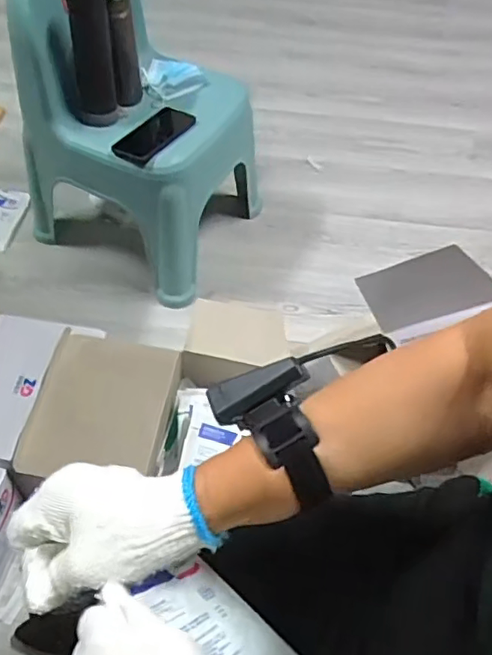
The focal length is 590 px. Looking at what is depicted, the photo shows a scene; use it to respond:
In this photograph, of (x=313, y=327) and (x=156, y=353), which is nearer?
(x=156, y=353)

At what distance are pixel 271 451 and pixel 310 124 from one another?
5.166 ft

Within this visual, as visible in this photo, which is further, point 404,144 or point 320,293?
point 404,144

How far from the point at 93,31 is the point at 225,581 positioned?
975mm

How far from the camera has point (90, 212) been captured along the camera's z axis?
1464mm

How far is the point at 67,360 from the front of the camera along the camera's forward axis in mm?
979

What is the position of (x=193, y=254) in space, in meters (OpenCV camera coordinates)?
(-0.112, -0.154, 1.264)

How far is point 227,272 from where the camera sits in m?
1.381

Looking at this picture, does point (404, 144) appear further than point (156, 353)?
Yes

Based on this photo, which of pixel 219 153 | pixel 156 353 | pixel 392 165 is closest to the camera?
pixel 156 353

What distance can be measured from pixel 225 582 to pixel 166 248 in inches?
35.09

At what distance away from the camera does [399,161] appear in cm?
173.6

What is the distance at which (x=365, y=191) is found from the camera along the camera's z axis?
5.387ft

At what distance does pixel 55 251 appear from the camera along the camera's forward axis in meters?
1.359

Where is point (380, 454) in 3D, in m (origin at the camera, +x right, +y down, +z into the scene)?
(0.081, 0.076, 0.350)

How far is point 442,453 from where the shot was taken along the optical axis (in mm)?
358

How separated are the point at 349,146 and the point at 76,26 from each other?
0.925 metres

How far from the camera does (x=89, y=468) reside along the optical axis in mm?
406

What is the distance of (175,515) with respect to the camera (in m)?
0.361

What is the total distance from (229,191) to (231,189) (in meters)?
0.011

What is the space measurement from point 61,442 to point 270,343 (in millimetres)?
401

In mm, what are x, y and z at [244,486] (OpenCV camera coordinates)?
(-1, 100, 362)

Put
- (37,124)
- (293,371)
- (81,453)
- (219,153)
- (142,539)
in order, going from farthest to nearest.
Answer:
(219,153) → (37,124) → (81,453) → (293,371) → (142,539)
